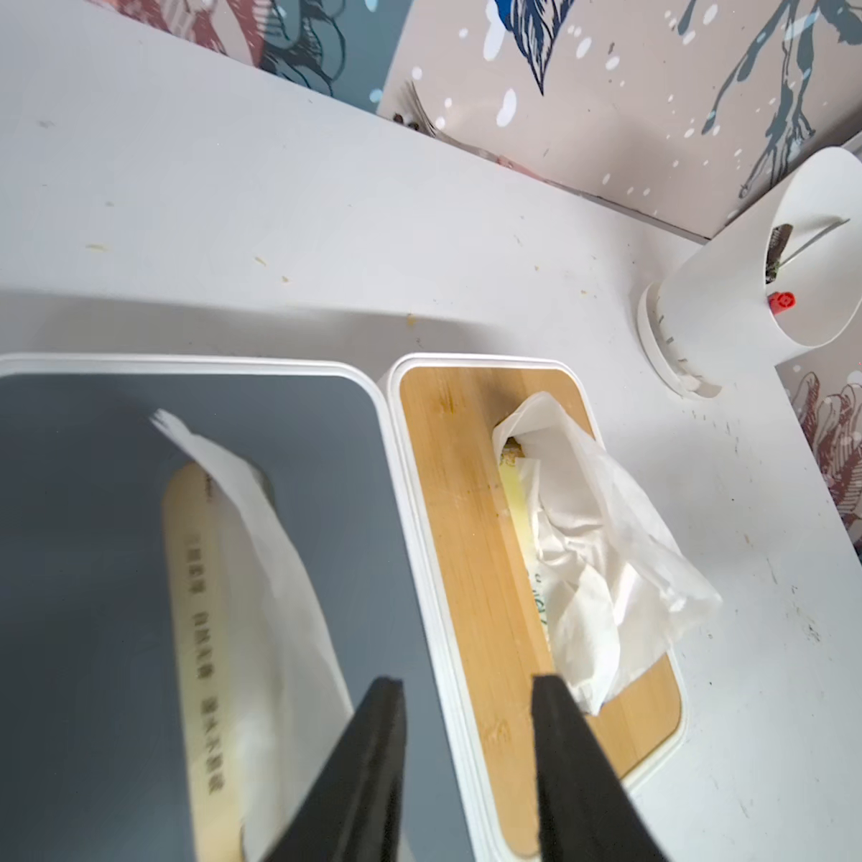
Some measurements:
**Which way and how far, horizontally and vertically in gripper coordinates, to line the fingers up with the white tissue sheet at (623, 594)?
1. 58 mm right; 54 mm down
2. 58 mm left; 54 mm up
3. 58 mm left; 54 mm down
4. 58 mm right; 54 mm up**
1. 58 mm right; 54 mm down

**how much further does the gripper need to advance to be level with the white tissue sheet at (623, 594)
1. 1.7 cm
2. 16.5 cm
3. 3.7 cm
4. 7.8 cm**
4. 7.8 cm

